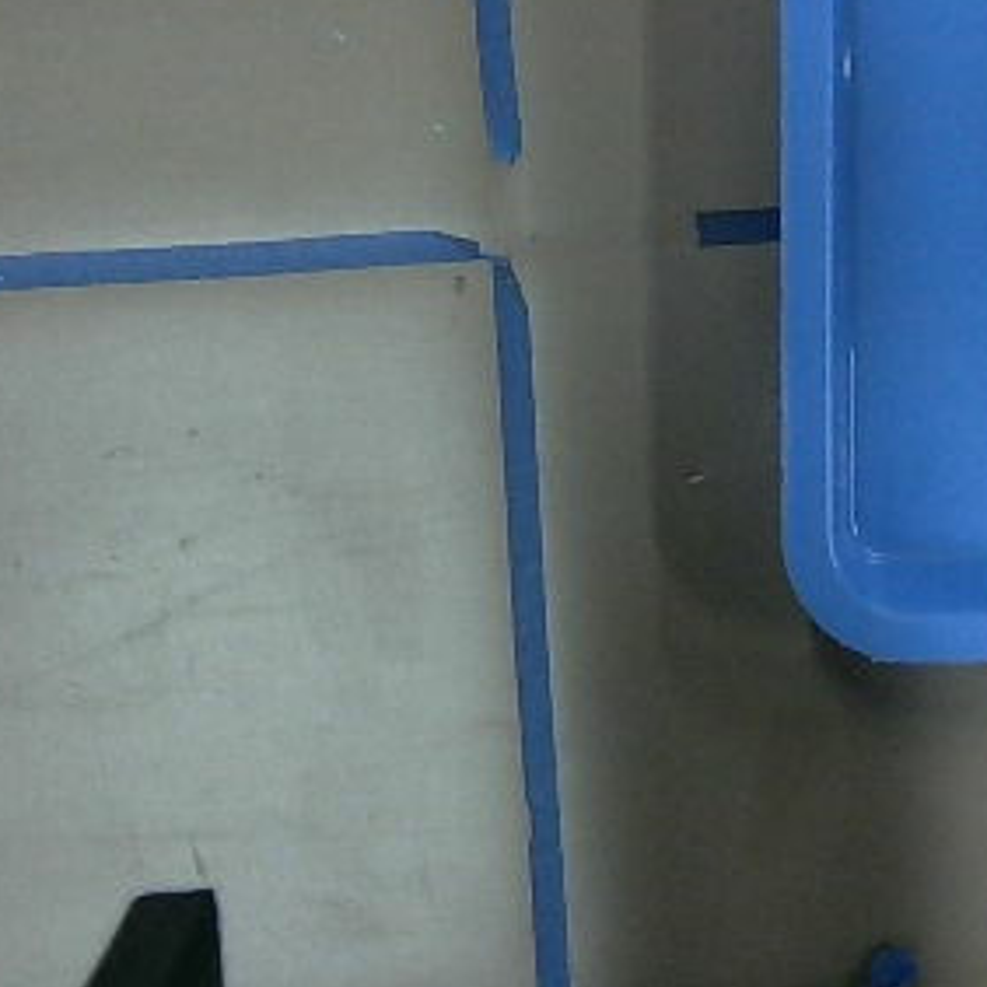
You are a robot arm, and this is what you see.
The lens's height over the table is 48.1 centimetres.
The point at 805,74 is 3.3 centimetres above the table.
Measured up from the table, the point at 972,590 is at 1.7 centimetres.
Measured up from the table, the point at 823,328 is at 3.3 centimetres.
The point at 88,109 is 0.0 centimetres above the table.
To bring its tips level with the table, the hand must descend 32.6 centimetres.
